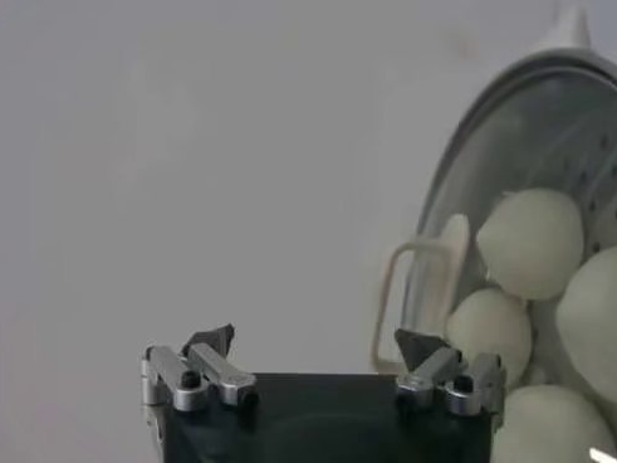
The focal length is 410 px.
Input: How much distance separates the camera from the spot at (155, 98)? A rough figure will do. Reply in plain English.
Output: The z-distance from the camera to the spot at (155, 98) is 0.55 meters.
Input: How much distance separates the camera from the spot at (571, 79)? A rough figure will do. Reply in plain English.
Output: The z-distance from the camera to the spot at (571, 79) is 0.24 meters.
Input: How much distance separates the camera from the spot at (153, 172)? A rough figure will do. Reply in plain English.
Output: The z-distance from the camera to the spot at (153, 172) is 0.55 meters.
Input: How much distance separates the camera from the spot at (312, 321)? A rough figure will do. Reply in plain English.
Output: The z-distance from the camera to the spot at (312, 321) is 0.57 meters.
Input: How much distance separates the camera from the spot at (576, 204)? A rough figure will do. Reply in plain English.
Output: The z-distance from the camera to the spot at (576, 204) is 0.28 meters.
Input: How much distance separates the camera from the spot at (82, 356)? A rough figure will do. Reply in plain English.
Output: The z-distance from the camera to the spot at (82, 356) is 0.56 meters.
